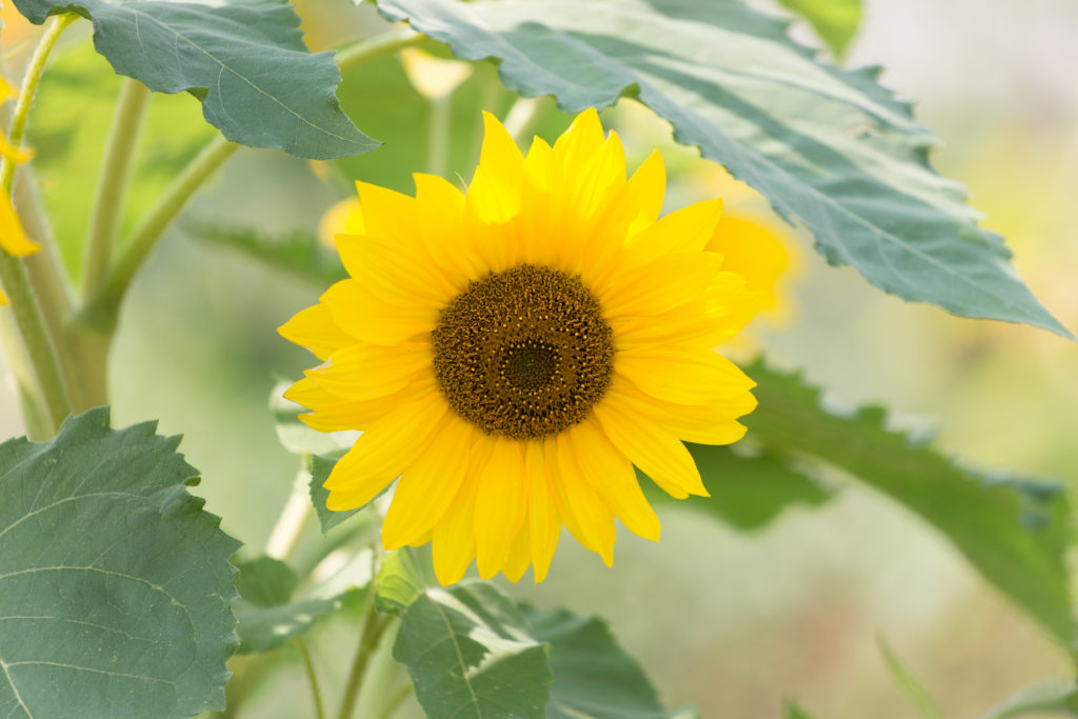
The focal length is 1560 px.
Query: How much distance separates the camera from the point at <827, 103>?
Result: approx. 45.6 centimetres
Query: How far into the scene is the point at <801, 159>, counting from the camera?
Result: approx. 43.6 centimetres
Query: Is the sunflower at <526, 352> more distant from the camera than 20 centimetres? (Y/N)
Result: Y
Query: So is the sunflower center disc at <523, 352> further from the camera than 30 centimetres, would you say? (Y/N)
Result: Y
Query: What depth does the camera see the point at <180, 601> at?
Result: approx. 37.6 centimetres
